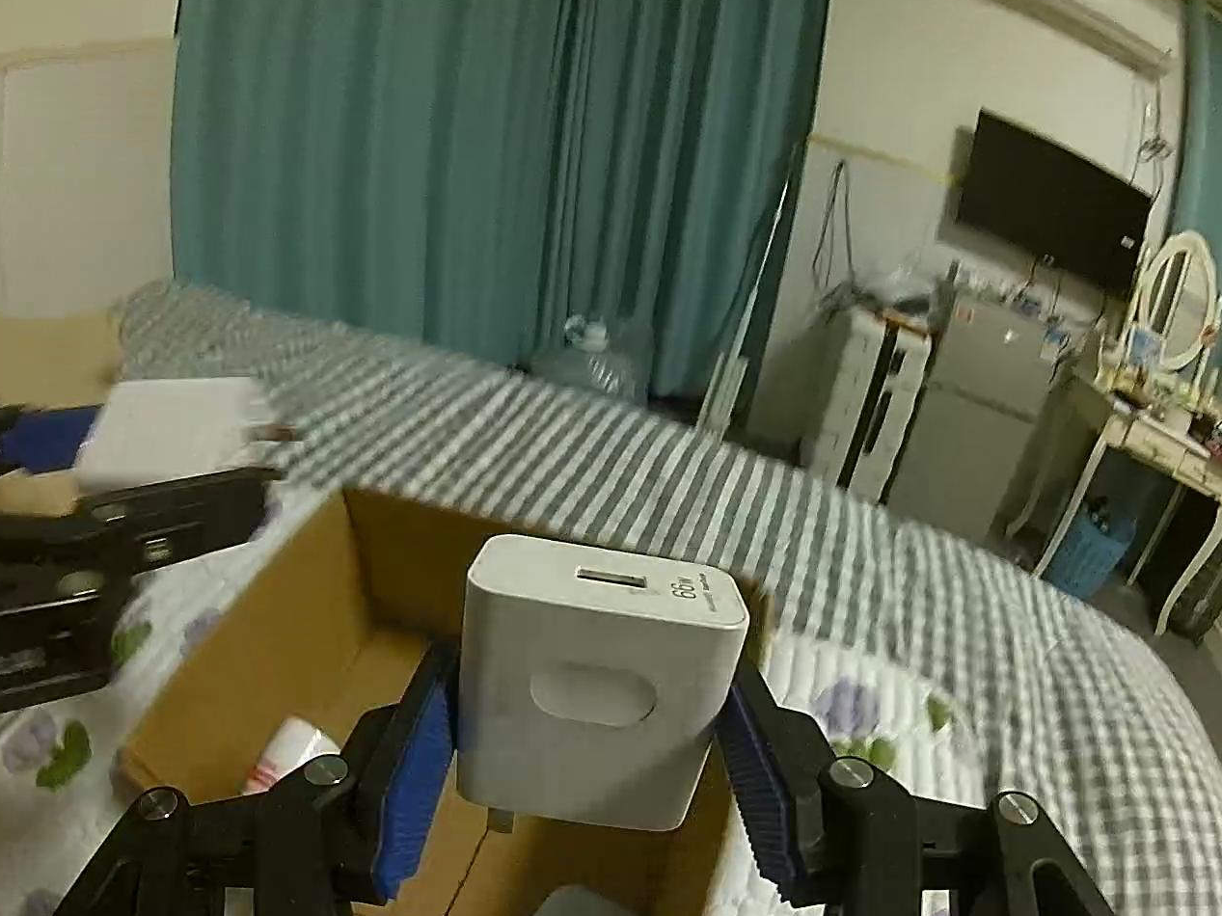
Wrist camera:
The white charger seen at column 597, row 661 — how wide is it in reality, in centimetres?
About 4.6 centimetres, judging by the image.
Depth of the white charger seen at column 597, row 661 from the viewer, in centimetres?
It's 9.7 centimetres away.
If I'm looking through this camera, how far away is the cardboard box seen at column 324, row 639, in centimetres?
It's roughly 30.2 centimetres from the lens.
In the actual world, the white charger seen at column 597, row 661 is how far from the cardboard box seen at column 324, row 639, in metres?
It's about 0.257 metres.
